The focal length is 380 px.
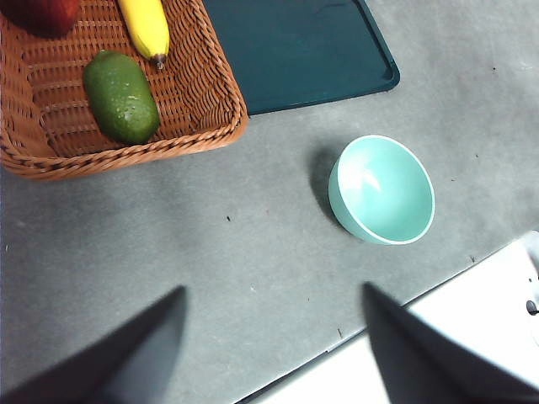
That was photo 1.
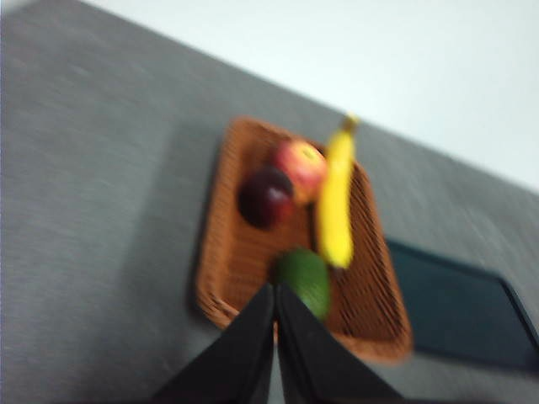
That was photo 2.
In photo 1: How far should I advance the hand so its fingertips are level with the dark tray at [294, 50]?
Approximately 0.408 metres.

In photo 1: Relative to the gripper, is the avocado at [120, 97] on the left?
Yes.

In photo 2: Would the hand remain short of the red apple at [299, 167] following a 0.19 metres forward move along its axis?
Yes.

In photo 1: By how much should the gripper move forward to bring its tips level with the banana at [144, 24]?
Approximately 0.283 metres.

